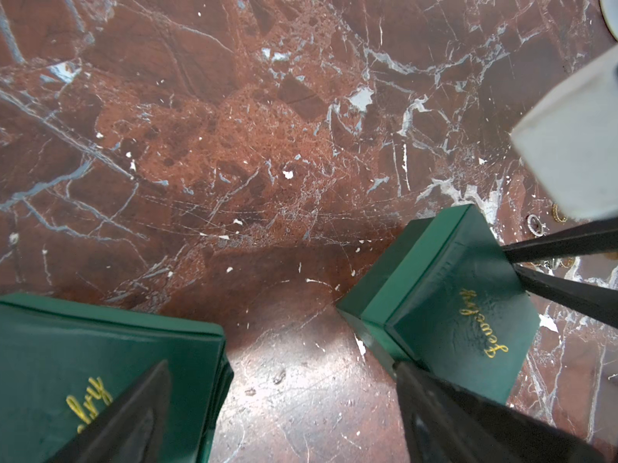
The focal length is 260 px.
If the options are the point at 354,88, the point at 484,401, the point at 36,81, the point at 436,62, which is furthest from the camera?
the point at 436,62

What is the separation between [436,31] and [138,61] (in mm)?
225

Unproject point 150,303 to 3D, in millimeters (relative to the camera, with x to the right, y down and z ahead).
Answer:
(-82, 34, 126)

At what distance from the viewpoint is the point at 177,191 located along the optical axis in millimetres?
135

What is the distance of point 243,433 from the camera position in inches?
5.51

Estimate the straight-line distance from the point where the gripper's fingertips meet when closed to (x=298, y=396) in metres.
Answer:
0.072

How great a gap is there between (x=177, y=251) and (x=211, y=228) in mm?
21

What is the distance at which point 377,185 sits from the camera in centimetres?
18.8

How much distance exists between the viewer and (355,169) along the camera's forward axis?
18.2 cm

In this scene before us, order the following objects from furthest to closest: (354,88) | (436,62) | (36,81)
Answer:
(436,62), (354,88), (36,81)

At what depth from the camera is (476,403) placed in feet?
0.301

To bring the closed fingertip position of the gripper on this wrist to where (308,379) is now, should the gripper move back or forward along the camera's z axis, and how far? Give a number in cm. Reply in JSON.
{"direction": "forward", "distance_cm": 6.3}

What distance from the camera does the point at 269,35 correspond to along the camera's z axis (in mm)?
163

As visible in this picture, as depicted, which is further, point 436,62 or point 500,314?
point 436,62

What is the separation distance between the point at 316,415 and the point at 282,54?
0.695 ft

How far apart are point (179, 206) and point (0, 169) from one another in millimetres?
78

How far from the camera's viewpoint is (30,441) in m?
0.079

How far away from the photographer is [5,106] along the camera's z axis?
0.352ft

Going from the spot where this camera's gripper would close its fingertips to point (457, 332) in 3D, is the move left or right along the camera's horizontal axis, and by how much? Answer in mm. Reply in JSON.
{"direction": "right", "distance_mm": 80}

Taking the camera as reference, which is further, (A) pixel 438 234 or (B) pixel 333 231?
(B) pixel 333 231

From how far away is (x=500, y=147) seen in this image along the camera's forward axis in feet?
0.797

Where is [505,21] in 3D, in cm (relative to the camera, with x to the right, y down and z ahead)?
(18.0, -18.3, 25.9)

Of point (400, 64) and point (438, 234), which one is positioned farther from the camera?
point (400, 64)

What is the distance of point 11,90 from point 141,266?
0.318 ft

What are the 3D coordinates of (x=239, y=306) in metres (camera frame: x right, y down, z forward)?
(-0.040, 0.040, 0.144)

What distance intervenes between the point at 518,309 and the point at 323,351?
11.0cm

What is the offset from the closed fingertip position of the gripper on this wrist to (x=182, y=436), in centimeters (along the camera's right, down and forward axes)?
(-4.1, 2.6, 0.4)
